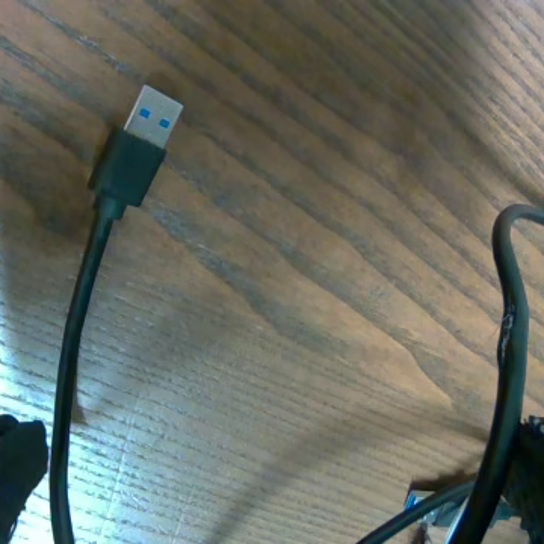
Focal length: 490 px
Find the true width of the USB plug @ [124, 173]. Measure in inches.
about 0.5 inches
Length of the USB plug @ [124, 173] (longest side) (inches)?
about 1.3 inches
